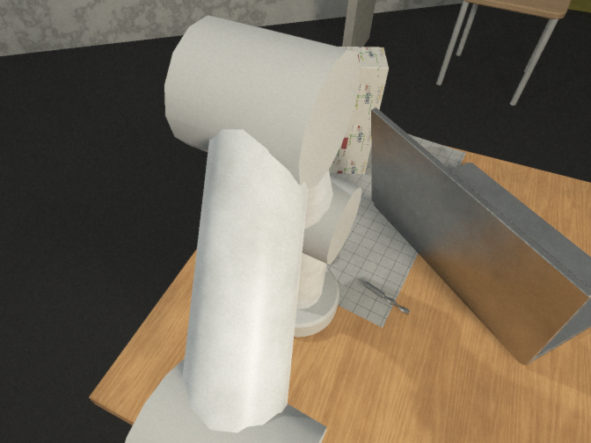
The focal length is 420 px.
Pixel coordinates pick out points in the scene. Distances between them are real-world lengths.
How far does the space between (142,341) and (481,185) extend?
2.072ft

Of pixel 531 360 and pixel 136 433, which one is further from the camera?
pixel 531 360

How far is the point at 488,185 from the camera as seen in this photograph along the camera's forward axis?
79.0 centimetres

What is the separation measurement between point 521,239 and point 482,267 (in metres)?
0.101

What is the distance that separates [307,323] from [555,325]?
27.5 centimetres

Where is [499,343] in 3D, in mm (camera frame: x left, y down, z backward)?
(-275, 165, -598)

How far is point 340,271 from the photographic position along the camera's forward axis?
2.175 ft

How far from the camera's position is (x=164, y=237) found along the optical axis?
5.192 ft

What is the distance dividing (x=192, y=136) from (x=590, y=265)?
664 millimetres

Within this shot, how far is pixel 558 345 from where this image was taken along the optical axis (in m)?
0.590

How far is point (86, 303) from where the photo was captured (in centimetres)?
137.7

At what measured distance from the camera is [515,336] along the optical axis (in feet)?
1.817

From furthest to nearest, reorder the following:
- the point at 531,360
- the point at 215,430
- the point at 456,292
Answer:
the point at 456,292, the point at 531,360, the point at 215,430

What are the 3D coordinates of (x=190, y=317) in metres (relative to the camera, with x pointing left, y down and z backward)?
(0.066, 0.060, -0.259)

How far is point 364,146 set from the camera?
0.763 metres

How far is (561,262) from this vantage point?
2.234 ft

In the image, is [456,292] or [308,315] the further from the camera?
[456,292]

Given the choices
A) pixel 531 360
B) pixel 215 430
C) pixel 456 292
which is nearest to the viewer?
pixel 215 430

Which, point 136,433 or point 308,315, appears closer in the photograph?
point 136,433

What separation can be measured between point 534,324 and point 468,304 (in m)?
0.125

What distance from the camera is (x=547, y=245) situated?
702 mm

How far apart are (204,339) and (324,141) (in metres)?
0.145

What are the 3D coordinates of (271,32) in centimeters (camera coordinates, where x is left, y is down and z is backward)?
(1.5, -11.5, -25.8)
